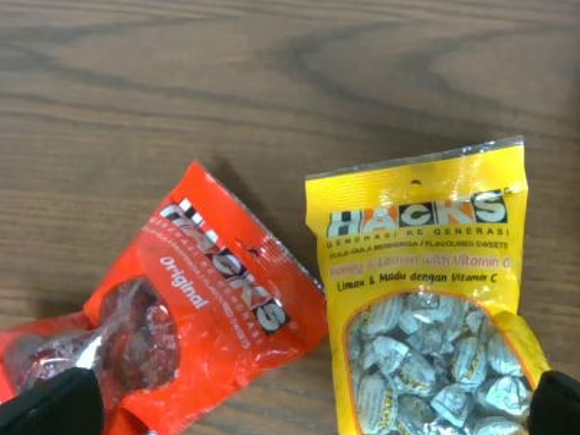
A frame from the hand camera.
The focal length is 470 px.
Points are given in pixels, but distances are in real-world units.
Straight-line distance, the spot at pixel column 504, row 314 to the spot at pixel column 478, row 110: 13.6 centimeters.
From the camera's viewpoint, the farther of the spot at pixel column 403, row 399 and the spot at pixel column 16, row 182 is the spot at pixel column 16, row 182.
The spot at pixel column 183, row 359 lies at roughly 21.3 centimeters from the camera.
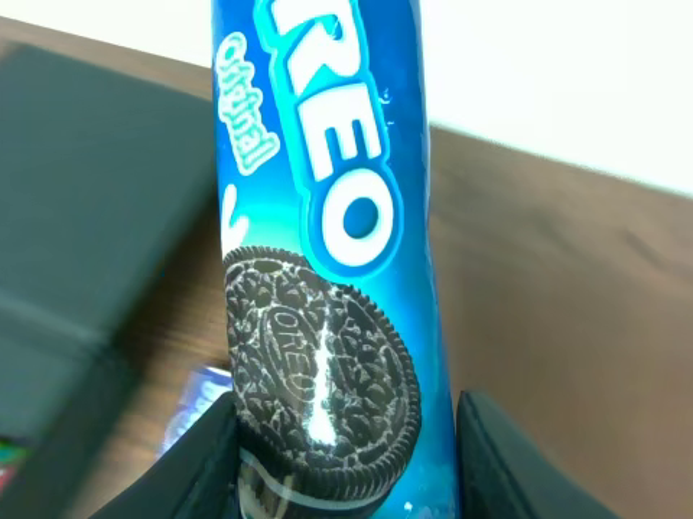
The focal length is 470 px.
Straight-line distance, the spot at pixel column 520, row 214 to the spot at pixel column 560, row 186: 5.5 centimeters.
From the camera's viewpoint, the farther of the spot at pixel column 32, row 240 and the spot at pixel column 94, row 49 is the spot at pixel column 94, row 49.
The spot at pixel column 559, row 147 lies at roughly 44.5 centimeters from the camera.
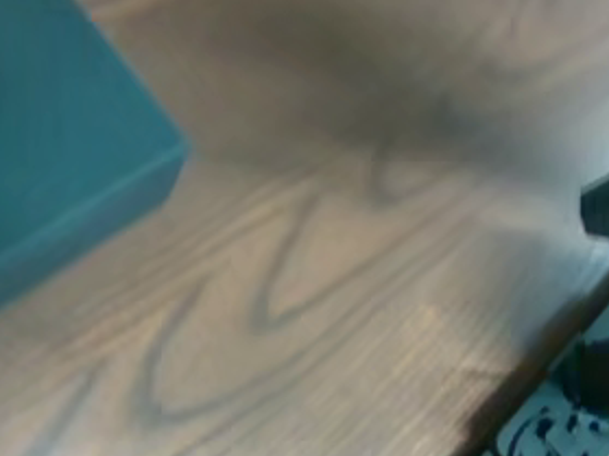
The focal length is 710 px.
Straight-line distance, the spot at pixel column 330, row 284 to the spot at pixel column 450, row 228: 11.5 centimeters.
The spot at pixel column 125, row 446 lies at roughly 40.8 centimeters from the camera.
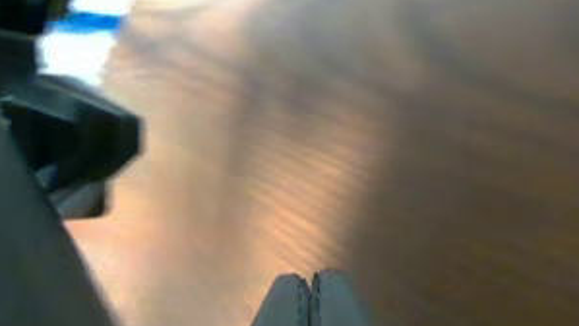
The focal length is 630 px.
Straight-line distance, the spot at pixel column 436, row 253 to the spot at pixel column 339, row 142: 9.5 centimeters.
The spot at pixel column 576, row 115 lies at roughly 20.5 centimeters from the camera.
